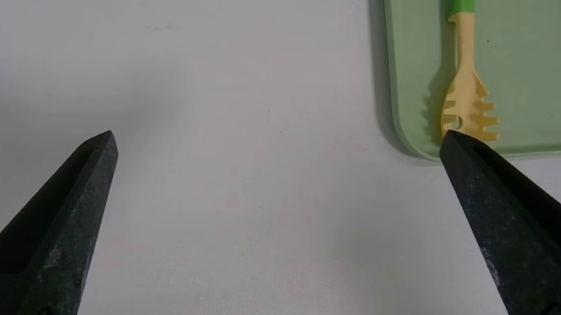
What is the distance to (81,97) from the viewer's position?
232mm

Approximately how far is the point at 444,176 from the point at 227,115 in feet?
0.530

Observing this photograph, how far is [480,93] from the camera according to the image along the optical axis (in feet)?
0.977

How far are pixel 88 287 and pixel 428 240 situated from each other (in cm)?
22.6

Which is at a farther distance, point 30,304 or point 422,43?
point 422,43

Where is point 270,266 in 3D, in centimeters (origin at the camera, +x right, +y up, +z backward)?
(-0.7, -7.0, -26.4)

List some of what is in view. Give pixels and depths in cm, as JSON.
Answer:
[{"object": "tabletop", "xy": [222, 89], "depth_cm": 25.8}]

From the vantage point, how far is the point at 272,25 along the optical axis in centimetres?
26.8

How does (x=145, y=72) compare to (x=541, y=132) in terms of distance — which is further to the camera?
(x=541, y=132)

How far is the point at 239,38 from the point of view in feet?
0.858

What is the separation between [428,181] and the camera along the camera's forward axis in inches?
11.80

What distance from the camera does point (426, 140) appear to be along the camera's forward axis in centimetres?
29.7

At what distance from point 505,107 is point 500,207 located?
25.6 centimetres

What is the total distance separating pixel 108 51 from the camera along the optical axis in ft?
0.778

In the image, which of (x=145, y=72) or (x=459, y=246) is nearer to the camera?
(x=145, y=72)

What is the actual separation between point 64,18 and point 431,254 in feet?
0.938

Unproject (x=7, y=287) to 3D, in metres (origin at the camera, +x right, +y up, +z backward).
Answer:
(-0.046, -0.022, -0.066)

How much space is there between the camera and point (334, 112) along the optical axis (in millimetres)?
280
